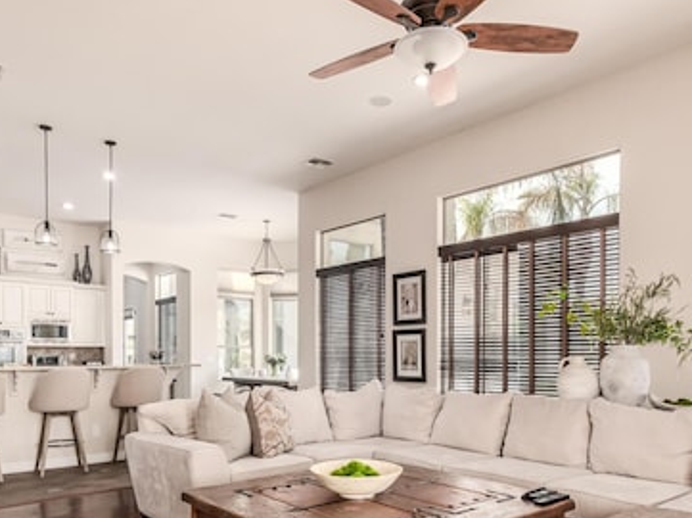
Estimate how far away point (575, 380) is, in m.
4.105
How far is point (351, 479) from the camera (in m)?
2.723
